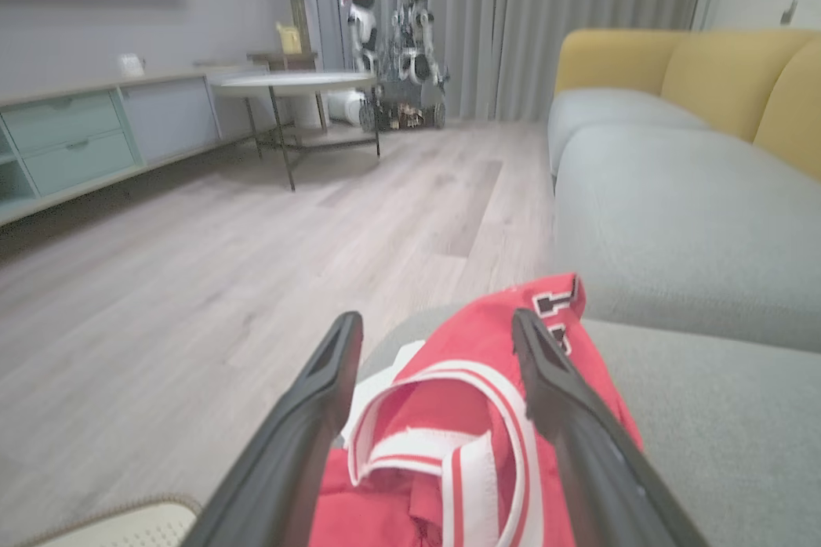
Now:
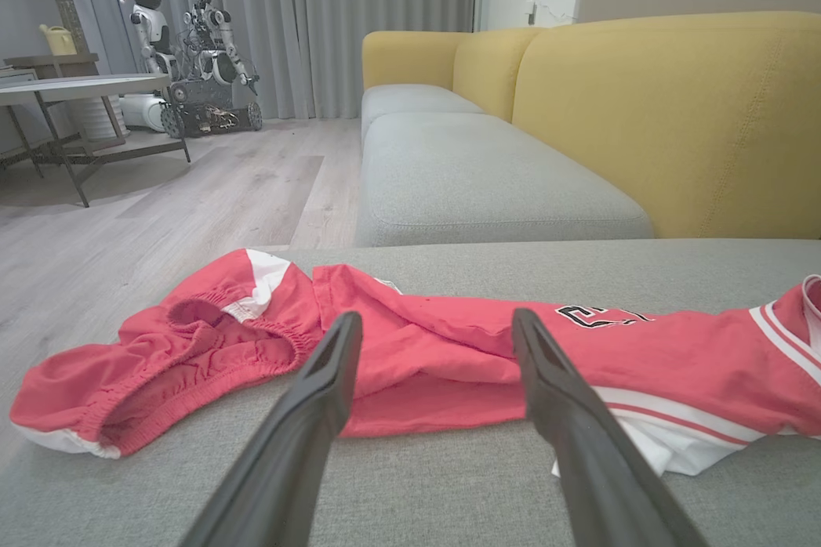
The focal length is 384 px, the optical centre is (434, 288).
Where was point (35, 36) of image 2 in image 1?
[271, 33]
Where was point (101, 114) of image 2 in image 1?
[312, 106]
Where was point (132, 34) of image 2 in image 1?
[346, 34]
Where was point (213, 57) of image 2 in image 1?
[412, 58]
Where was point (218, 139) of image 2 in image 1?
[404, 135]
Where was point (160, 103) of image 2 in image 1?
[361, 100]
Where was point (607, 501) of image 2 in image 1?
on the gripper
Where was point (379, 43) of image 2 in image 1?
[582, 43]
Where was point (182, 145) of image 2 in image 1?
[375, 140]
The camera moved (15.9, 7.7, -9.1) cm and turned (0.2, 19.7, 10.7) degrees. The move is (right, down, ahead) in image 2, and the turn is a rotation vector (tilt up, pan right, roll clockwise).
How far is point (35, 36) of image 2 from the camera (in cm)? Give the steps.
In image 1: (271, 33)
Lens distortion: too large to triangulate
Depth by eye ≈ 223.9 cm
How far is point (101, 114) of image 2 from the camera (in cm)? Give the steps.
In image 1: (312, 106)
Lens distortion: too large to triangulate
Depth by eye ≈ 244.6 cm
